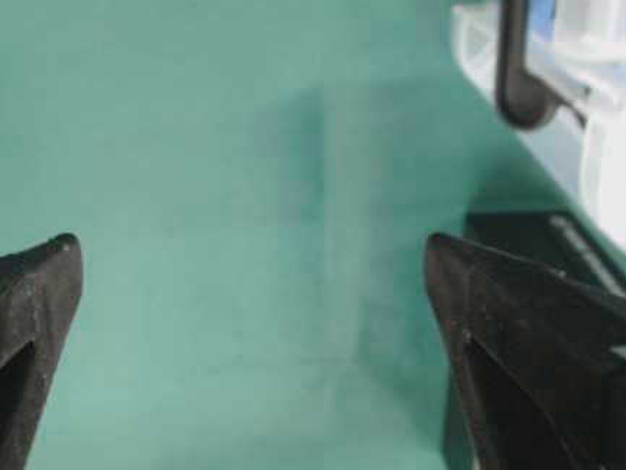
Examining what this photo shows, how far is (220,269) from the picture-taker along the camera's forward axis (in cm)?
42.8

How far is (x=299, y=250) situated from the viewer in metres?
0.43

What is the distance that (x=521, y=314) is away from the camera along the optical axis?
0.12 metres

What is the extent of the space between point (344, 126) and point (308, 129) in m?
0.02

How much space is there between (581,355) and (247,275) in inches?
13.06

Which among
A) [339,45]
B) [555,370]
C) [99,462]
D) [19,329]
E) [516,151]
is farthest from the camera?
[99,462]

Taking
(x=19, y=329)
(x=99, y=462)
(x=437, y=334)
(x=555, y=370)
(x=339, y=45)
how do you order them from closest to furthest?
(x=555, y=370) < (x=19, y=329) < (x=437, y=334) < (x=339, y=45) < (x=99, y=462)

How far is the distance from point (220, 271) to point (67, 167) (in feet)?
0.28

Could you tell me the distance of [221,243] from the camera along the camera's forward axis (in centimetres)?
42.2

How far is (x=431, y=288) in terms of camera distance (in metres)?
0.16

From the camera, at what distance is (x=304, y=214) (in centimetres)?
42.2

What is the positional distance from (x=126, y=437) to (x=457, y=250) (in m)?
0.35

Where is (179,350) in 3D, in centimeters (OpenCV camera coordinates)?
(-6.4, 5.6, 44.5)

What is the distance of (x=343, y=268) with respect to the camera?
1.439 ft

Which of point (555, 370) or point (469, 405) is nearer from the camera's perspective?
point (555, 370)

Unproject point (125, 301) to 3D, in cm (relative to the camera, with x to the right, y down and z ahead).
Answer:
(-8.8, 3.1, 42.7)

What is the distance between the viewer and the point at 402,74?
0.40m

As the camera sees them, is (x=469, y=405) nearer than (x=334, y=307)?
Yes

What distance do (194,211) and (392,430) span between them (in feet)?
0.54

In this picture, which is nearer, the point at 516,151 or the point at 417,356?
the point at 516,151

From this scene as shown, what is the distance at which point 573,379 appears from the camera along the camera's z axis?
104 millimetres

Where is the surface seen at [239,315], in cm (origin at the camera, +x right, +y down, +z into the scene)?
(-3.5, 3.9, 44.1)

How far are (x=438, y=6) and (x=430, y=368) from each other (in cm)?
18.3
